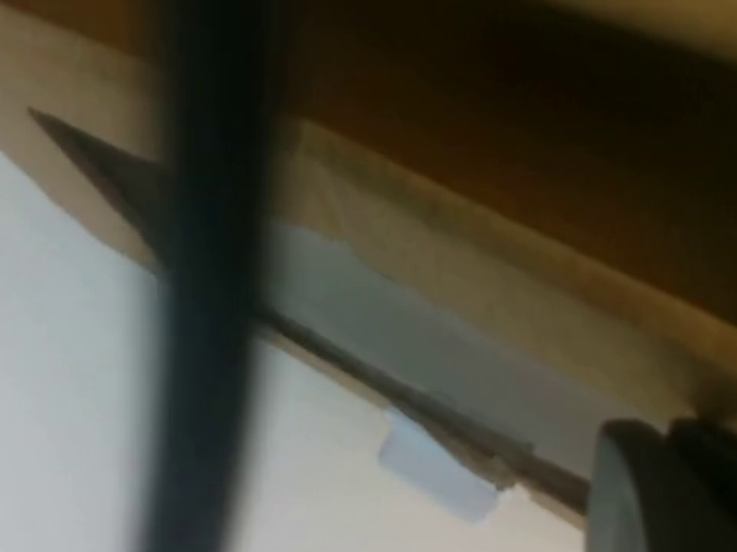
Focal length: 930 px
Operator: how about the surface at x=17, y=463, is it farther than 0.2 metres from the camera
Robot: Yes.
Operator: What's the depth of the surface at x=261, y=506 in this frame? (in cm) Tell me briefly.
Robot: The range from the camera to the surface at x=261, y=506 is 41.9 centimetres.
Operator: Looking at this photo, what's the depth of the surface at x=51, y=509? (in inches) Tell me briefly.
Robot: Seen from the camera, the surface at x=51, y=509 lies at a depth of 17.5 inches.
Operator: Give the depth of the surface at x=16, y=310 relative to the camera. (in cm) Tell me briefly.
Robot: The camera is separated from the surface at x=16, y=310 by 50.8 centimetres.
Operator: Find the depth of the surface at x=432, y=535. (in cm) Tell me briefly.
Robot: The camera sees the surface at x=432, y=535 at a depth of 39.4 centimetres.
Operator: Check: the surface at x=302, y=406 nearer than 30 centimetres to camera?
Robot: No.
